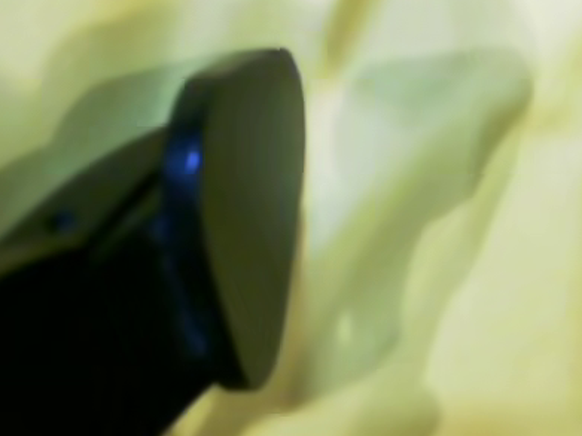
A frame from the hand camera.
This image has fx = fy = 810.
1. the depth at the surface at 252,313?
Around 9.7 cm.
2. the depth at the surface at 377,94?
Around 12.4 cm.
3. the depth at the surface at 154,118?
Around 11.2 cm.
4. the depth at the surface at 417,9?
Around 12.1 cm.
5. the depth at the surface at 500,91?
Around 13.0 cm.
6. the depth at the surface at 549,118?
Around 13.5 cm.
